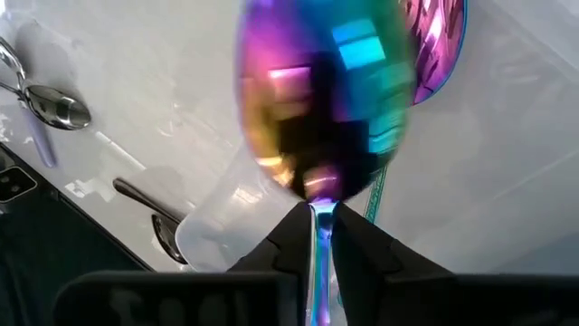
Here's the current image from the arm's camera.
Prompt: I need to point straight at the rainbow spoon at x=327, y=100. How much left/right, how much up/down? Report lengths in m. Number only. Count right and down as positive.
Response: [0.000, -0.042]

